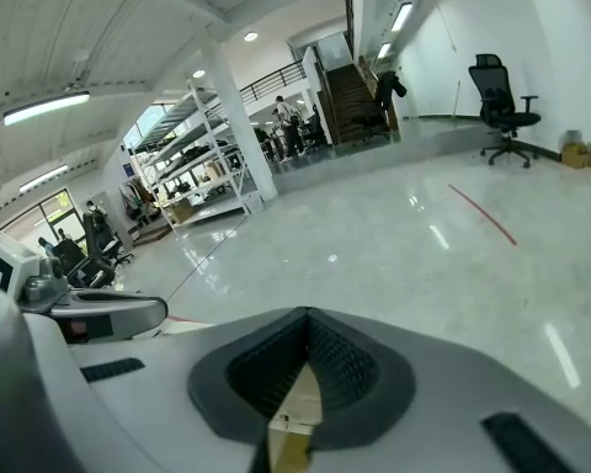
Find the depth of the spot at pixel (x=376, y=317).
0.69 m from the camera.

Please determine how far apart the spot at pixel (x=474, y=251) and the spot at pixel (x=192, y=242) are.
Estimated: 2.94 m.

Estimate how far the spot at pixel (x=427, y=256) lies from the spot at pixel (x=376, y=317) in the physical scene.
I'd say 0.42 m.

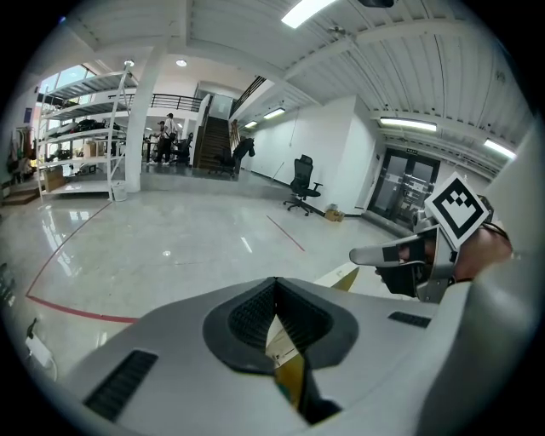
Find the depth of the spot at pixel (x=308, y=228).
1.89 m from the camera.

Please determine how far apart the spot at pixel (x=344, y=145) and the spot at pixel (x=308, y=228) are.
Estimated: 1.87 m.

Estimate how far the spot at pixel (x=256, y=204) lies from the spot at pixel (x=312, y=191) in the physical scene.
I'd say 1.15 m.

